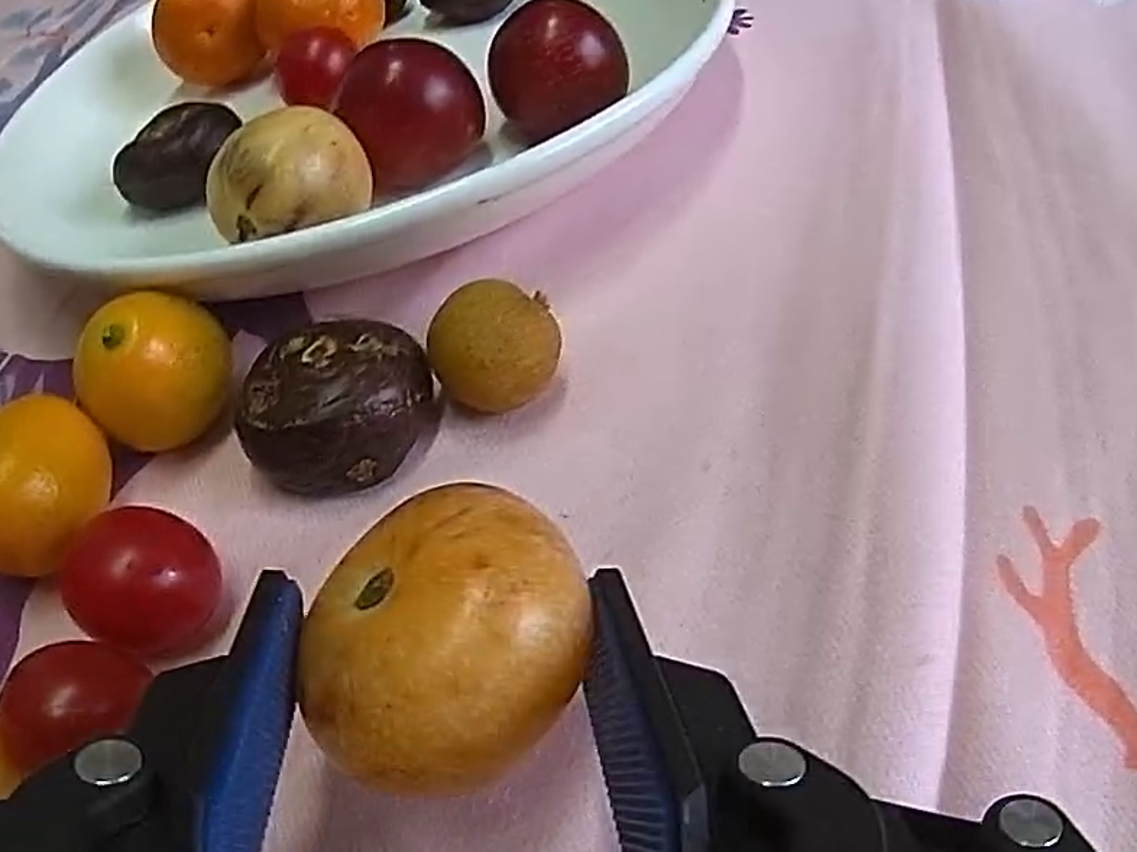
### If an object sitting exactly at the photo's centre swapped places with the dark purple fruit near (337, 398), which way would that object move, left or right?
left

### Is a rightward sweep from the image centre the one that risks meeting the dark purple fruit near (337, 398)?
no

